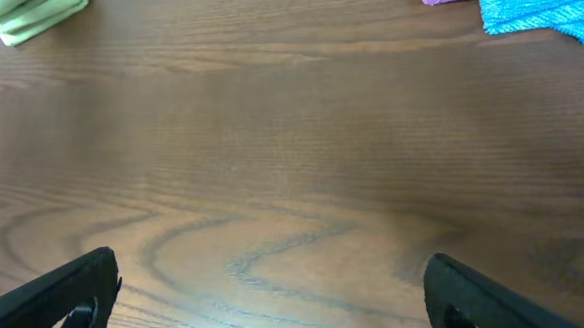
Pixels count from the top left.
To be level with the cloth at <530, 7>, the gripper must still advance 237 mm.
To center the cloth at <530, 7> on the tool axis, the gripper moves 229 mm right and 79 mm up.
